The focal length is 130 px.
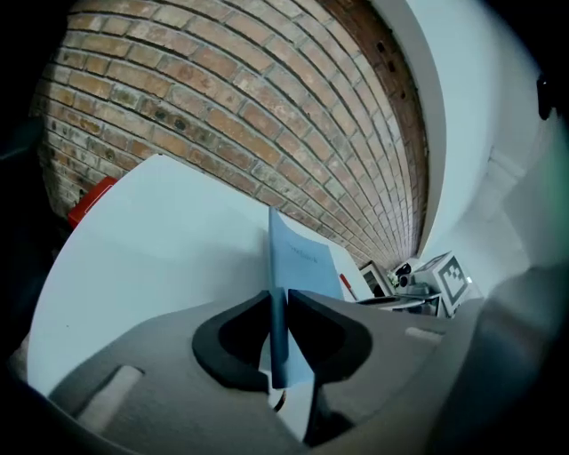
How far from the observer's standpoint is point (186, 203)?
0.574ft

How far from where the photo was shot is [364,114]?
0.323 meters

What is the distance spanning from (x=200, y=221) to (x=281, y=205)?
0.360 meters

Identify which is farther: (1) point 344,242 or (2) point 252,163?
(1) point 344,242

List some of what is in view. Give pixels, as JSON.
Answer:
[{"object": "blue cover", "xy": [298, 262]}]

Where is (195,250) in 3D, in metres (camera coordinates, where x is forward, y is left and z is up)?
(0.142, 0.102, -0.030)

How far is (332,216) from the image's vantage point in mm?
621

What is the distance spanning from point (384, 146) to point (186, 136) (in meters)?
0.682

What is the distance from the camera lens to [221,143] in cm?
31.5

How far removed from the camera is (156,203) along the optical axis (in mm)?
138

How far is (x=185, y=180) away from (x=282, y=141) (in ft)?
0.914

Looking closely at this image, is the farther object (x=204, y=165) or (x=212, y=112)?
(x=204, y=165)

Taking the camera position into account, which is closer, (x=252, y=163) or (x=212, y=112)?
(x=212, y=112)

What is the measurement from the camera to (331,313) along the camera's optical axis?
6.5 centimetres

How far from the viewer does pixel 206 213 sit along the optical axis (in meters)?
0.193

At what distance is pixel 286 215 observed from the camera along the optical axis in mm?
549

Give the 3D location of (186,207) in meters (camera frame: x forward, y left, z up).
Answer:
(0.171, 0.138, 0.025)

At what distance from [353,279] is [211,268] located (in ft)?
1.598
